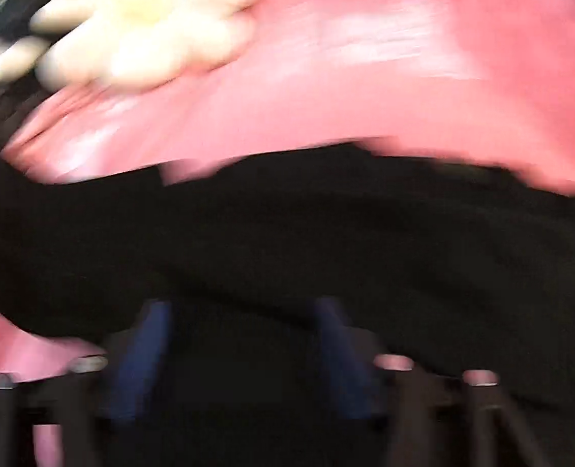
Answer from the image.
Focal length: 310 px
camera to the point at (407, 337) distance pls Looks like 14.1 centimeters.
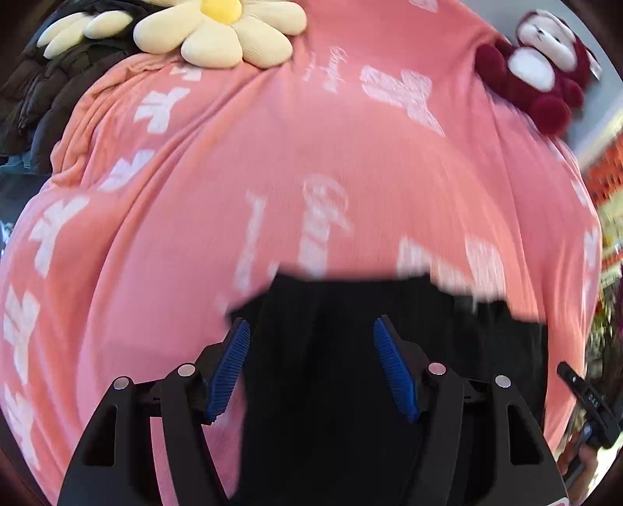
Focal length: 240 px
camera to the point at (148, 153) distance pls Looks like 28.5 centimeters.
